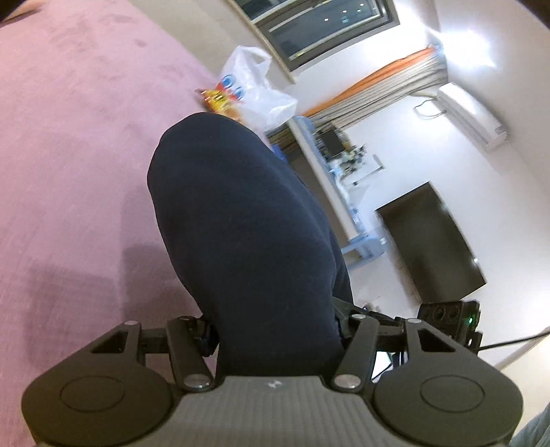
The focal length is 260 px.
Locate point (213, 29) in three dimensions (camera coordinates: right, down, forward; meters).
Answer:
(-0.431, -1.547, 1.347)

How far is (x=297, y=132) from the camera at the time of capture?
208.9 cm

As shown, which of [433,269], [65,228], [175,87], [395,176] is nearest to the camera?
[65,228]

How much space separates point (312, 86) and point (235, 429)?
2578mm

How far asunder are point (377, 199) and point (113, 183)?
221.3 cm

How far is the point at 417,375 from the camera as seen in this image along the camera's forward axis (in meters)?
0.057

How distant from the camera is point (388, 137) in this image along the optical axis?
2228 mm

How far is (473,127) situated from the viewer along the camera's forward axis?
1691mm

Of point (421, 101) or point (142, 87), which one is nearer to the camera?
point (142, 87)

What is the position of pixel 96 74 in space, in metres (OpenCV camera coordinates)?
(-0.310, -0.296, 0.296)

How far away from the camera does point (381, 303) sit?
1.901 m

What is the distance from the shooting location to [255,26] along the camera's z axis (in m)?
1.501

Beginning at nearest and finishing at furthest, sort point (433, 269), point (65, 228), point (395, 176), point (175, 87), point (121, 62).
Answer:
1. point (65, 228)
2. point (121, 62)
3. point (175, 87)
4. point (433, 269)
5. point (395, 176)

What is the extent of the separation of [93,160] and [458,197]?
2.357 meters

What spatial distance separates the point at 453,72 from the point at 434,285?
7.185ft

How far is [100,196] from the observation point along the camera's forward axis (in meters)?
0.236

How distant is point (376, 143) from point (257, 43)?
146.7cm

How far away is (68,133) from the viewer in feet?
0.716

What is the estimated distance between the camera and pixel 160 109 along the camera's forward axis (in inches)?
17.97

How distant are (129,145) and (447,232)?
2093mm

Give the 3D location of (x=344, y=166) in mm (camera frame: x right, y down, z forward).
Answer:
(695, -753, 2365)

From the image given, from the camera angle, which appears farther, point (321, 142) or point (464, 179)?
point (321, 142)

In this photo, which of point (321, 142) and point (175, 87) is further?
point (321, 142)
